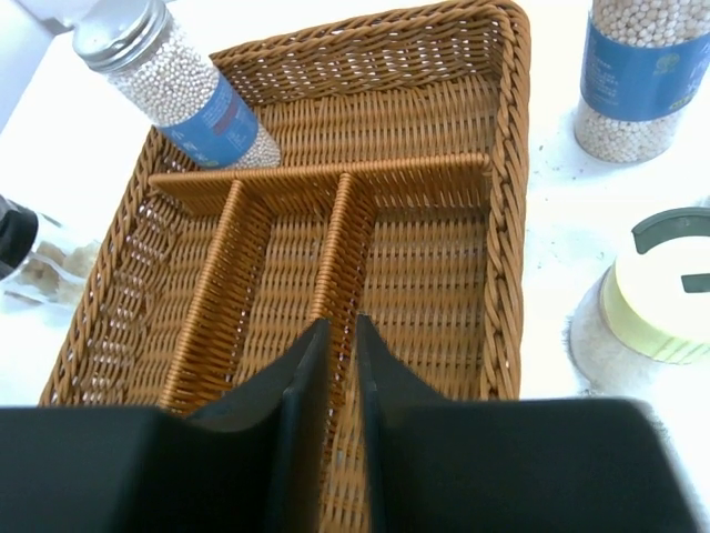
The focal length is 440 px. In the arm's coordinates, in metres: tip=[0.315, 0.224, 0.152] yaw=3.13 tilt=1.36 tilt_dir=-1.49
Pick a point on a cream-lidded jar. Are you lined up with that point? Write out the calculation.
Cream-lidded jar: pixel (663, 305)
Where the gripper would land, going straight down: (432, 395)
Error right in the picture: about 0.101 m
Error up in the picture: about 0.001 m
Picture right, in the arm's axes = (cos(yaw), sin(yaw)) = (cos(3.13), sin(3.13)) = (-1.000, 0.012)
Picture up, in the arm's axes = (-sin(yaw), cos(yaw)) = (-0.012, -1.000)
Move = error right * picture right + error up * picture up = 0.101 * (-1.000, 0.012) + 0.001 * (-0.012, -1.000) = (-0.101, 0.000) m
New position = tip + move = (0.315, 0.224) + (-0.101, 0.000) = (0.214, 0.224) m
Length of the move = sqrt((-0.101)^2 + 0.000^2) = 0.101 m
Lined up (within 0.02 m)? 0.101 >= 0.02, so no
